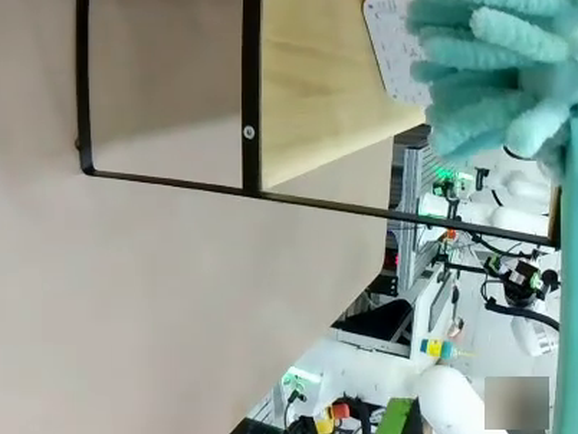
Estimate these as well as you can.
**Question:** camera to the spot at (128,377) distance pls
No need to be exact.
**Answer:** 52 cm.

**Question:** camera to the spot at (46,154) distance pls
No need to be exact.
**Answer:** 38 cm.

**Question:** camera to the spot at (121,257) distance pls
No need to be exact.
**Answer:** 50 cm.

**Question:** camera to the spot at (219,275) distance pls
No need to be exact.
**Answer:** 68 cm.

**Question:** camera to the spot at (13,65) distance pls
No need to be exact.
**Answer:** 32 cm.

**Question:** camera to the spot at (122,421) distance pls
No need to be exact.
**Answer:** 52 cm.

